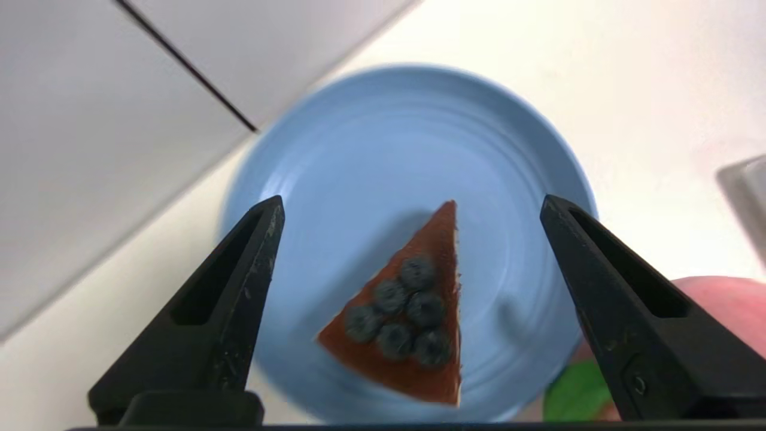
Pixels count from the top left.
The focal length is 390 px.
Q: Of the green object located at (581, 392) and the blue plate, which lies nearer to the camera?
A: green object
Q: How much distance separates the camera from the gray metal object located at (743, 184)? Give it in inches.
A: 8.3
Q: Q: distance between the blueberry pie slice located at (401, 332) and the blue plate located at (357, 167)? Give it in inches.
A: 4.5
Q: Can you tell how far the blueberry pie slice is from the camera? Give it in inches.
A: 6.9
